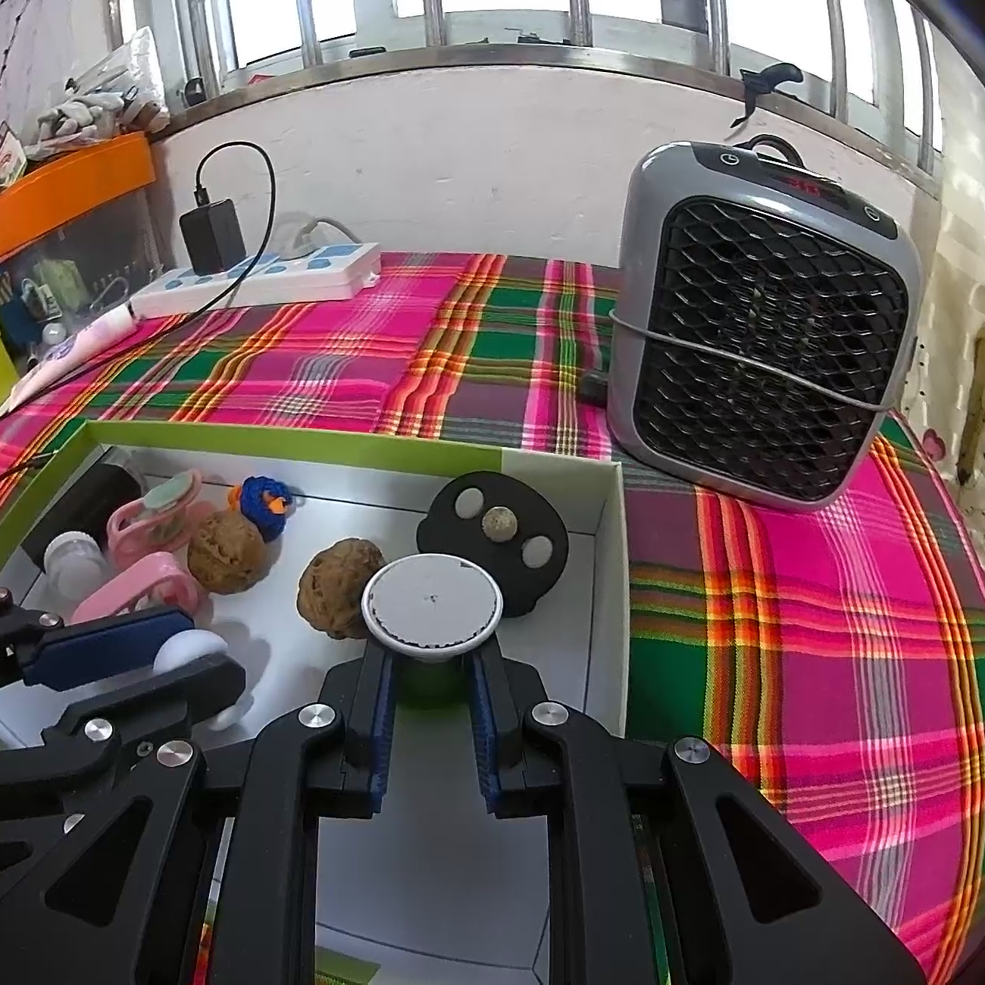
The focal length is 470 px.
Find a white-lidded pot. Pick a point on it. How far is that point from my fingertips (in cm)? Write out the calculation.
Where the fingertips would meet: at (430, 636), depth ≈ 12.9 cm
White-lidded pot: at (431, 608), depth ≈ 10.7 cm
Forward = object depth − fingertip depth = 10.7 − 12.9 = -2.2 cm
Right of the fingertips ≈ 0.0 cm
Down from the fingertips ≈ -1.3 cm
Straight-line distance = √(forward² + right² + down²) = √((-2.2)² + 0.0² + (-1.3)²) = 2.6 cm
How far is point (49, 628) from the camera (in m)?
0.099
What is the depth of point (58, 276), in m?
0.354
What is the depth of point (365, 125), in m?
0.356
